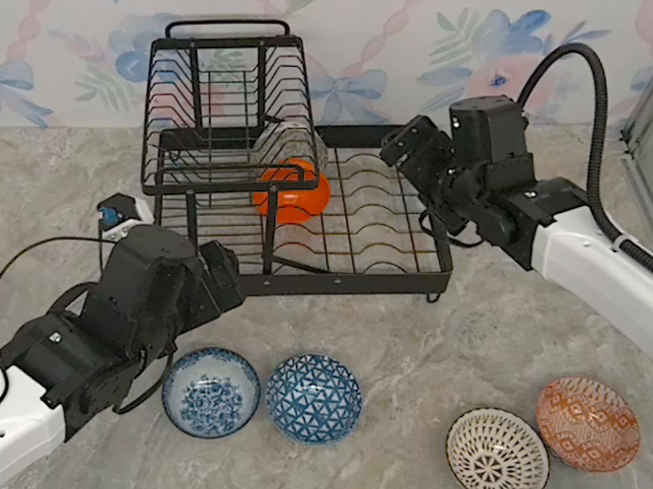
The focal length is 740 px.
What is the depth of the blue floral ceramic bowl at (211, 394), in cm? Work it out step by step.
Real size ≈ 11.7 cm
Edge pixels: (177, 428), (245, 360)
Size in pixels = √((245 − 177)² + (428 − 360)²) = 96 px
Distance = focal length × real size / size in pixels = 740 × 11.7 / 96 = 90.2 cm
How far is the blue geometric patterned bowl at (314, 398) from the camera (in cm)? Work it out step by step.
Real size ≈ 10.9 cm
Edge pixels: (294, 357), (335, 439)
Size in pixels = √((335 − 294)² + (439 − 357)²) = 92 px
Distance = focal length × real size / size in pixels = 740 × 10.9 / 92 = 87.7 cm
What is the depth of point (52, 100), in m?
1.211
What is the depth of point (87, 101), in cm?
120.9
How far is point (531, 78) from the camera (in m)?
0.769
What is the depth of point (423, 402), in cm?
93.4
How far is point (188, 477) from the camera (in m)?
0.875
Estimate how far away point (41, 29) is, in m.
1.109
